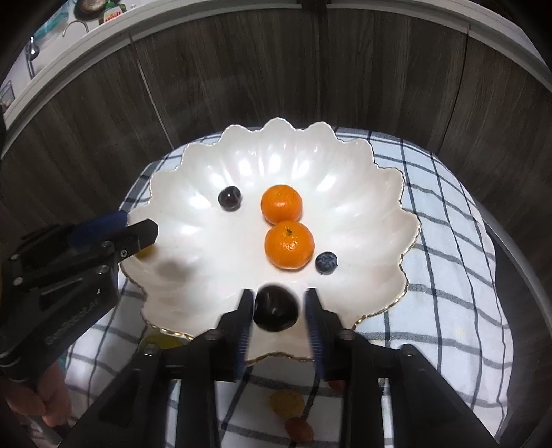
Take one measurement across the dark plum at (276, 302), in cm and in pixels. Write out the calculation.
True size ≈ 2.6 cm
Edges: (274, 332), (278, 285)
Size in the image = sqrt((278 - 274)^2 + (332 - 285)^2) = 47 px
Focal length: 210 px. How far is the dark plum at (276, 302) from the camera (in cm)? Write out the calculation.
Distance from the camera = focal length * true size / size in the image = 210 * 2.6 / 47 = 11.6 cm
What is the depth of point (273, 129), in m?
0.260
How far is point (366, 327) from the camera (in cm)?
17.2
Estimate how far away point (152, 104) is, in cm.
31.7
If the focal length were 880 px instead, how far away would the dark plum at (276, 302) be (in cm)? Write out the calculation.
Distance from the camera = focal length * true size / size in the image = 880 * 2.6 / 47 = 48.7 cm
